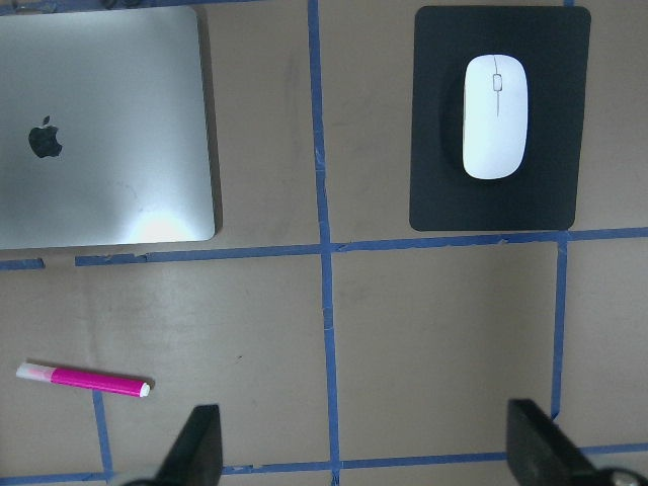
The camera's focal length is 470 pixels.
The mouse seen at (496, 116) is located 35.0 centimeters from the end effector's fingertips.
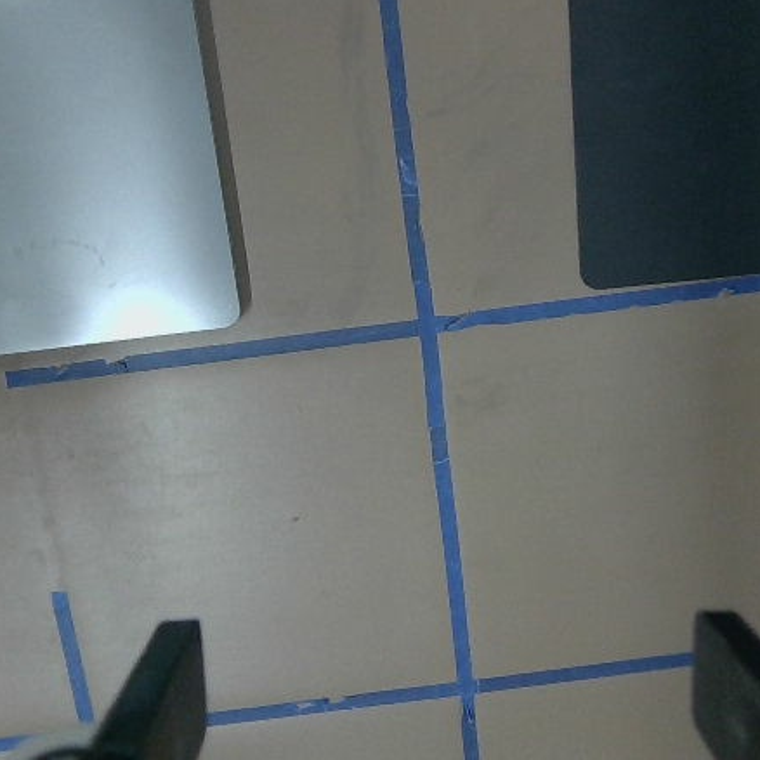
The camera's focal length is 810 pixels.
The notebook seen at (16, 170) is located 39.0 centimeters from the end effector's fingertips.
